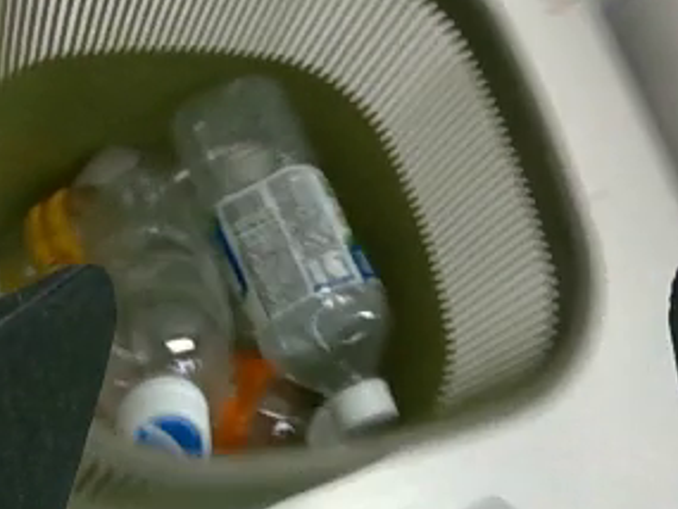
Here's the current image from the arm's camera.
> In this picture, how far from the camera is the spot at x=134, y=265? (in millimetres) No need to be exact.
479
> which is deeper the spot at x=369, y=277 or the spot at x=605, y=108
spot at x=605, y=108
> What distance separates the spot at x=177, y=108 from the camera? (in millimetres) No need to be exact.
515
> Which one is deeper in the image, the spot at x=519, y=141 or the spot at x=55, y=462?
spot at x=519, y=141
